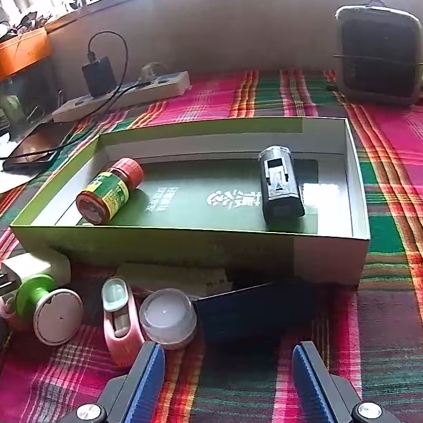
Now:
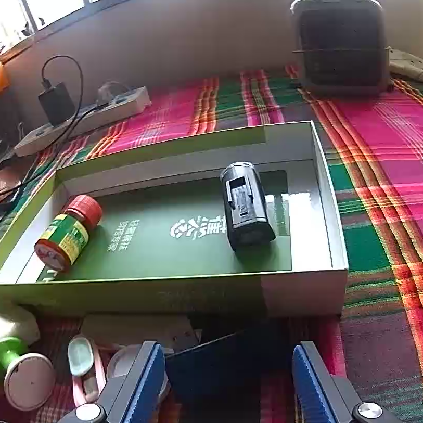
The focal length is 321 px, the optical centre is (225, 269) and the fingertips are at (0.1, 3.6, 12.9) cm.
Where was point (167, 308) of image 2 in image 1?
[201, 262]
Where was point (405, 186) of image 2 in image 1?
out of view
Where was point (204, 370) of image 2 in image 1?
[231, 316]
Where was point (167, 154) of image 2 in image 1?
[207, 132]
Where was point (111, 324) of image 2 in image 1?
[145, 272]
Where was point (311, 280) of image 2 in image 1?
[338, 246]
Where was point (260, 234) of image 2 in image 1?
[291, 209]
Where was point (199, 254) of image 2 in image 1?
[233, 221]
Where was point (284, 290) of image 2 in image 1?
[312, 253]
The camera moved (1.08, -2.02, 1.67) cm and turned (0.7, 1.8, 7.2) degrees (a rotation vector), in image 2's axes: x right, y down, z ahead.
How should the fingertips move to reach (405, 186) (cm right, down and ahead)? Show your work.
Match in image 1: out of view, so can't triangulate
Depth ≈ 20.5 cm
Right of the camera ≈ 13.4 cm
Down from the camera ≈ -6.1 cm
From the fingertips = (right, down, depth) − fingertips = (13.4, -6.1, 20.5) − (0.1, 3.6, 12.9) = (13.3, -9.7, 7.6) cm
Between the fingers? no
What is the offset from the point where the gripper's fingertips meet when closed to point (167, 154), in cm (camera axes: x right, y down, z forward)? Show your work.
Match in image 1: (207, 132)
Lens distortion: too large to triangulate
Depth ≈ 25.2 cm
Right of the camera ≈ -4.8 cm
Down from the camera ≈ -9.5 cm
From the fingertips = (right, down, depth) − fingertips = (-4.8, -9.5, 25.2) − (0.1, 3.6, 12.9) = (-4.9, -13.1, 12.3) cm
Between the fingers? no
